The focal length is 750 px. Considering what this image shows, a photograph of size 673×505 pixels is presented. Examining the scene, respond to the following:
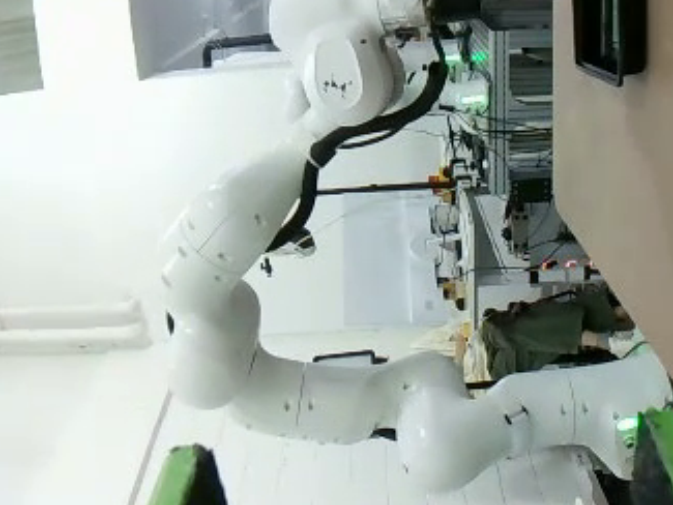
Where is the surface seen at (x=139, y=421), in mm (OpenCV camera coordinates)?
(-1142, 949, 4123)

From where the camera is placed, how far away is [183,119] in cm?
439.6

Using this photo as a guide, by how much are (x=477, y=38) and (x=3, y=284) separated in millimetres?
3566

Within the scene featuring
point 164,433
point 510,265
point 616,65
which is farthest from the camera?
point 164,433

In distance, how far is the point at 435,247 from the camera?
9.381ft

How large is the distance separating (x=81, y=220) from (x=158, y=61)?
111.2 centimetres

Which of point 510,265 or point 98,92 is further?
point 98,92

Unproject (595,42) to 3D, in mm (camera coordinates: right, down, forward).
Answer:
(274, -228, 750)

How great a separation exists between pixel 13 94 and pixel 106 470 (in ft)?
7.54

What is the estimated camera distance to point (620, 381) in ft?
3.28

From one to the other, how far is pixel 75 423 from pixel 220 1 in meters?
3.55

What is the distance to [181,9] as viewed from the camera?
5.00 meters

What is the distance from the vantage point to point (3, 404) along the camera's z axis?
4.22 m

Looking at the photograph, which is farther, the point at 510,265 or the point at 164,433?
the point at 164,433

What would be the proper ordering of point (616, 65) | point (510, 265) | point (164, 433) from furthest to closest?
1. point (164, 433)
2. point (510, 265)
3. point (616, 65)

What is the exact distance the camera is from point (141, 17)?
4313 millimetres

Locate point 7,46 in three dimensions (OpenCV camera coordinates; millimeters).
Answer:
(-2066, -1236, 4218)

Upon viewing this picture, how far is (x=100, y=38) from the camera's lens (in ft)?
13.69

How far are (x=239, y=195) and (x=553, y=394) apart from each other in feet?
1.66

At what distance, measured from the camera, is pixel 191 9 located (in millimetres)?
5216

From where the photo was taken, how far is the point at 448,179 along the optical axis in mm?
2942

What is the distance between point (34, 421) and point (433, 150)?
2.75 meters

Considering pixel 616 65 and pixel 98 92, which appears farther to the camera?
pixel 98 92
